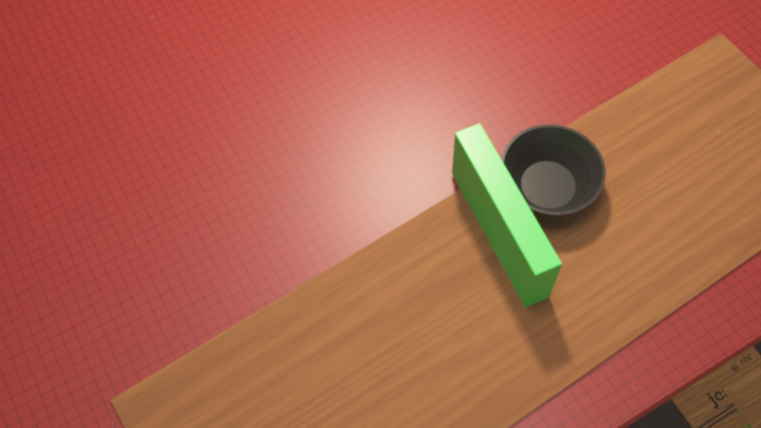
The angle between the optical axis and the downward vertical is 27°.
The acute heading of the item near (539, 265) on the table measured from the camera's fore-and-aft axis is 19°.
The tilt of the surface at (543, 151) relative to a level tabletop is 57°.
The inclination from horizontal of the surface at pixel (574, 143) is 57°.
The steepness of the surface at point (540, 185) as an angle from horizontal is 0°.
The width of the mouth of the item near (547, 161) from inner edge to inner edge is 8.9 centimeters.
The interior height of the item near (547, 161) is 3.0 centimeters.
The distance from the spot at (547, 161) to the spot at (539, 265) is 15.5 centimeters.
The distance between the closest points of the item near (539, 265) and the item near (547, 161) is 0.5 centimeters.
